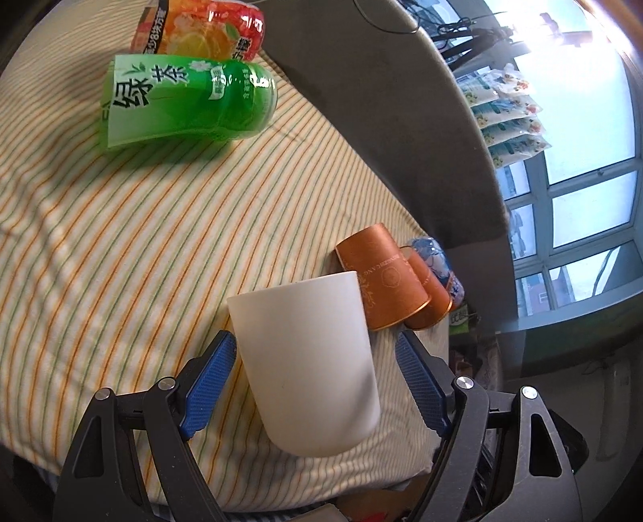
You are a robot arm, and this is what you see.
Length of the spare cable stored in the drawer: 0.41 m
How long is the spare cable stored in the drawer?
0.41 m
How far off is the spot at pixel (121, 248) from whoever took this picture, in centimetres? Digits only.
10.3
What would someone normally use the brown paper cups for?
Holding drinks
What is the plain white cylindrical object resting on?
It is resting on a striped cloth.
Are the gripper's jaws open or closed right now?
The gripper is open.
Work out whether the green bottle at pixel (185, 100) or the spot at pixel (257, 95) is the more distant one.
spot at pixel (257, 95)
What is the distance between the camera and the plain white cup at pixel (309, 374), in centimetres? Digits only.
9.7
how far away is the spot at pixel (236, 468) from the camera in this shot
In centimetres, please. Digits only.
11.2
